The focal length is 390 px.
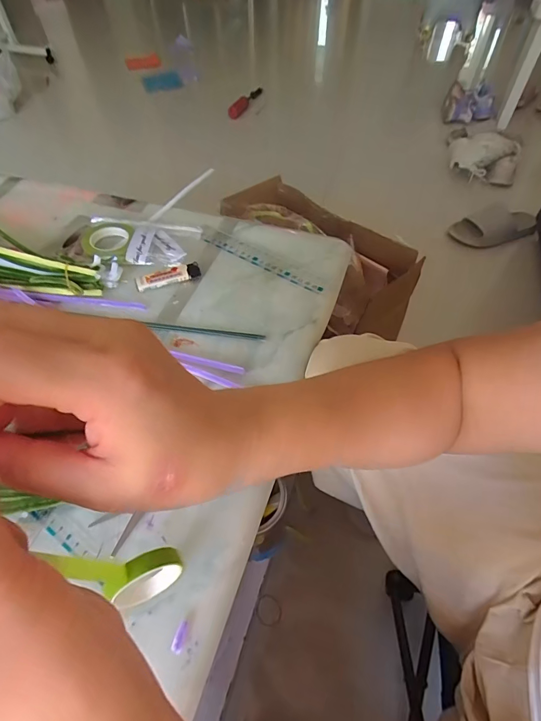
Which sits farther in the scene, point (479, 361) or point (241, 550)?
point (241, 550)

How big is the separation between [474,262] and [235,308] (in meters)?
1.01

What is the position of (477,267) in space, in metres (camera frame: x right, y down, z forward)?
(0.624, -0.280, 1.185)

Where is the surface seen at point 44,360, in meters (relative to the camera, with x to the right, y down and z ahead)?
(-0.071, 0.000, 0.123)

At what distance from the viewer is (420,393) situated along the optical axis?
26.8cm

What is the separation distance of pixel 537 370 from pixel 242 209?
0.59m

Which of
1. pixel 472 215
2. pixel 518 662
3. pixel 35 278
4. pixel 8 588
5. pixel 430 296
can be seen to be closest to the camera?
pixel 8 588

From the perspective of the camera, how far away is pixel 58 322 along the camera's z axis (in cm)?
14.1

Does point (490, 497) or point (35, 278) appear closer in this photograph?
point (490, 497)

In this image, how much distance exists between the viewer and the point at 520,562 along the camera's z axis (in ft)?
1.21

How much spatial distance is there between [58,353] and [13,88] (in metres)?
2.56

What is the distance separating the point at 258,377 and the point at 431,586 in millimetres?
298

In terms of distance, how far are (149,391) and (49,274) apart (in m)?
0.41

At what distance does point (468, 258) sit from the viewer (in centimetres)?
118.6

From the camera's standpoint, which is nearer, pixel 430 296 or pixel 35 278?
pixel 35 278

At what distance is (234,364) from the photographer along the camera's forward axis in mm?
406

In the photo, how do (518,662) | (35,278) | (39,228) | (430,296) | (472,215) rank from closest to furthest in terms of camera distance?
(518,662) < (35,278) < (39,228) < (430,296) < (472,215)

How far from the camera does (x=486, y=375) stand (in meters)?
0.27

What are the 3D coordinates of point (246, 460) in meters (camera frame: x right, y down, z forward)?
(-0.011, 0.045, 0.178)

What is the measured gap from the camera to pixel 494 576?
383 millimetres

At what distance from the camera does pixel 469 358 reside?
282 millimetres

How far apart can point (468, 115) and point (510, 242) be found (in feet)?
2.96

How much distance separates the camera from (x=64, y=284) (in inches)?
18.18
